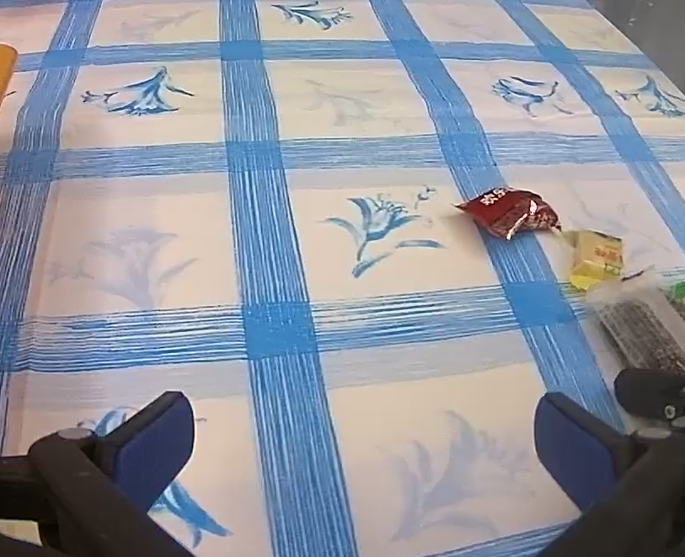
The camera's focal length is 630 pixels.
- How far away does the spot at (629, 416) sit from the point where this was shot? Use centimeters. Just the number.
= 22.8
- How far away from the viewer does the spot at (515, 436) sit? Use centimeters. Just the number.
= 22.7
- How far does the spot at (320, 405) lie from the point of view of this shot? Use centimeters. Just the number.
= 22.8
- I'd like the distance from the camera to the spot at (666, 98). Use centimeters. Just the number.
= 41.5
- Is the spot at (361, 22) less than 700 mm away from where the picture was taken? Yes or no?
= Yes.
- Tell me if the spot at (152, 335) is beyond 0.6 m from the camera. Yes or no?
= No.
